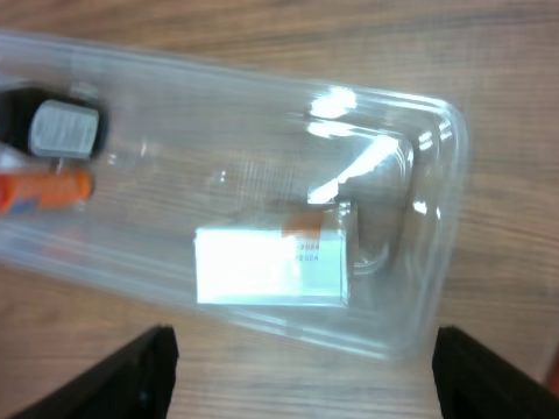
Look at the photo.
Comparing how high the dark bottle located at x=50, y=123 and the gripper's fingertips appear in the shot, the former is higher.
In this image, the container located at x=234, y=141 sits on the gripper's left.
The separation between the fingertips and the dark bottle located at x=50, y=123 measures 10 inches.
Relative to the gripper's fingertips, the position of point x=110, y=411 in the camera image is lower.
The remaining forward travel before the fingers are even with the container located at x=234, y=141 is 9 inches.
